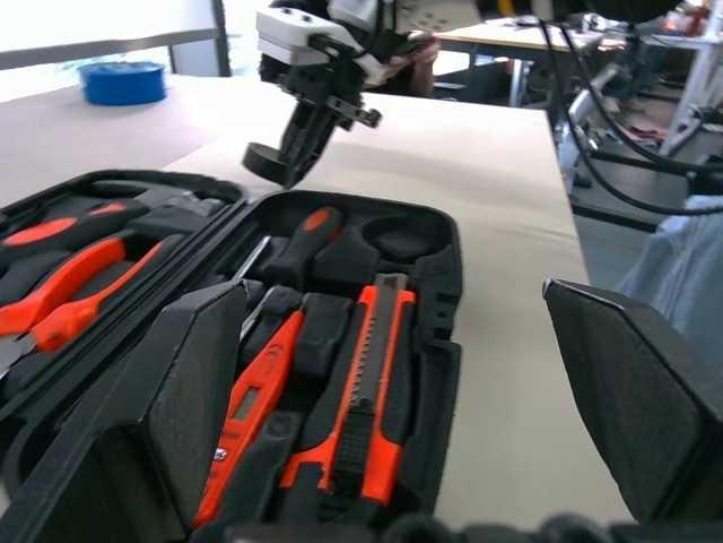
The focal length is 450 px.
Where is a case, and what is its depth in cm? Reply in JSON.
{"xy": [116, 415], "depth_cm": 5.6}
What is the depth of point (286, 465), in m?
0.154
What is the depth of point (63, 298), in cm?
21.7
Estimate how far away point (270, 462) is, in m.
0.153
